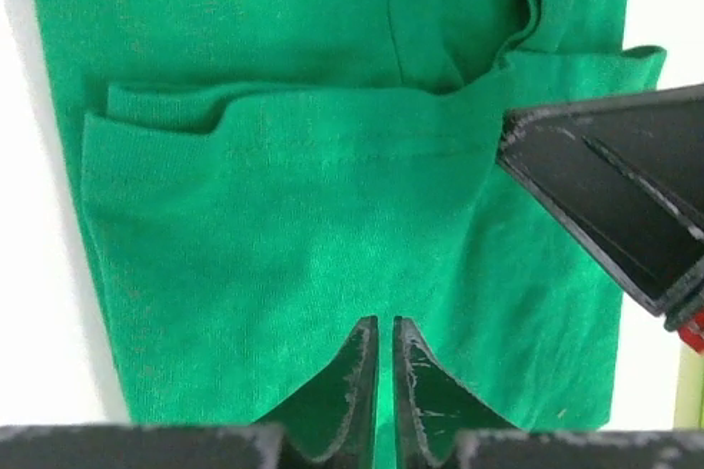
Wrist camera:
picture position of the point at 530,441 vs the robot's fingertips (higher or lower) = lower
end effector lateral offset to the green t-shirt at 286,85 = left by 2.8 centimetres
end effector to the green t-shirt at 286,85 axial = 5.8 centimetres
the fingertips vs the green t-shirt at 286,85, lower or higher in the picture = lower
